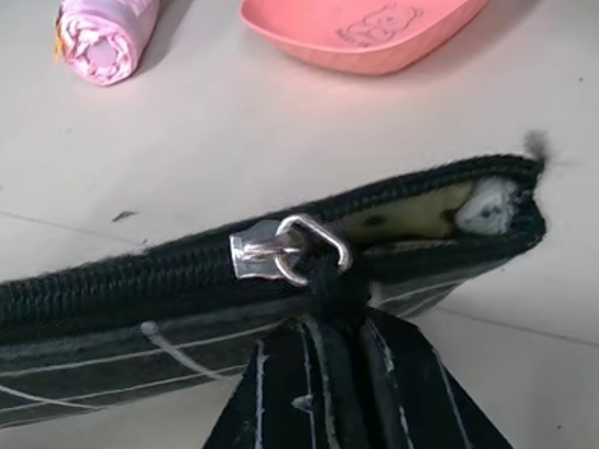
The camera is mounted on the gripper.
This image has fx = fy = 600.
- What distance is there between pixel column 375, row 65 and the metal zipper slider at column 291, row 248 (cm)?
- Just about 23.7 cm.
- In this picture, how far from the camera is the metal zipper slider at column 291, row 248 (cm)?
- The metal zipper slider at column 291, row 248 sits about 8.3 cm away.
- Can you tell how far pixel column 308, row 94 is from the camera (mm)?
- Somewhere near 327 mm.
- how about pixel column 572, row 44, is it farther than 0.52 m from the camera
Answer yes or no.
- No
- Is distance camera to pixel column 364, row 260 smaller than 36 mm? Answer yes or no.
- No
